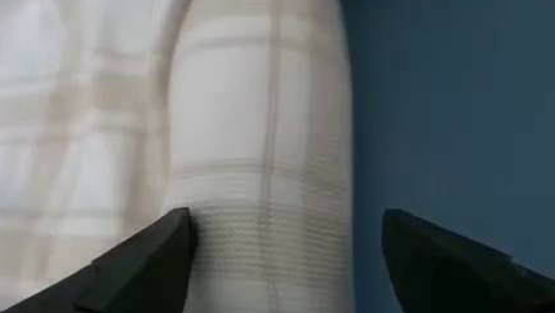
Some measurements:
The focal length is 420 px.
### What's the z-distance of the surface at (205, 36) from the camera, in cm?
The camera is 13.1 centimeters from the surface at (205, 36).

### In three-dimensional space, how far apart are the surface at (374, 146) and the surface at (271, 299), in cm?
Estimated: 9.0 centimeters.

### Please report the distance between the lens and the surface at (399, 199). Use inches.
Close to 6.5 inches.

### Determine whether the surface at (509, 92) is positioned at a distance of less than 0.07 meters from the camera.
Nope

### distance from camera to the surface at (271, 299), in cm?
Somewhere near 10.5 centimeters.

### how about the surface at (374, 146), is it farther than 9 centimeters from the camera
Yep

